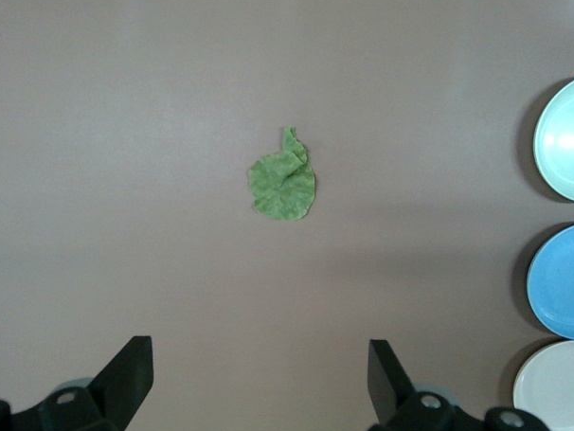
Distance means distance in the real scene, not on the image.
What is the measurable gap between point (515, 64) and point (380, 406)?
0.63 metres

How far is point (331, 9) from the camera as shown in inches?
22.31

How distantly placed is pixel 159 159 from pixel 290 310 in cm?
33.3

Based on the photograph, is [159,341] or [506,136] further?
[159,341]

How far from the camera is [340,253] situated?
2.014 feet

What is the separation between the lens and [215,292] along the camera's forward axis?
0.62 meters

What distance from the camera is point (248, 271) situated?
0.62 m

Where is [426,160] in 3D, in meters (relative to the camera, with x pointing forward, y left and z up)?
(0.593, -0.225, 0.088)

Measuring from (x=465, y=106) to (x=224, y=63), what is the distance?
387 mm

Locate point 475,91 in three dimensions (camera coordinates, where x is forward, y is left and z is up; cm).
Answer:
(57.9, -29.8, 19.6)

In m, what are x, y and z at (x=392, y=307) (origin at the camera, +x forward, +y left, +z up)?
(0.624, -0.180, -0.157)

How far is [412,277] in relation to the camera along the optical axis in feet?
2.02

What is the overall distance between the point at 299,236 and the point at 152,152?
0.28m

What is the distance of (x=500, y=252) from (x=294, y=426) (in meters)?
0.47

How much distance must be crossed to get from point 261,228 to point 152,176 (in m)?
0.20

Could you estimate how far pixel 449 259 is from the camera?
24.12 inches

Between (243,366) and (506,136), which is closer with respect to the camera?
(506,136)

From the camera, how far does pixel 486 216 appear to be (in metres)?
0.60

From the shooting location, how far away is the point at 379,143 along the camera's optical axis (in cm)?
59.1

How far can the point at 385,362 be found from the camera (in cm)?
12.9
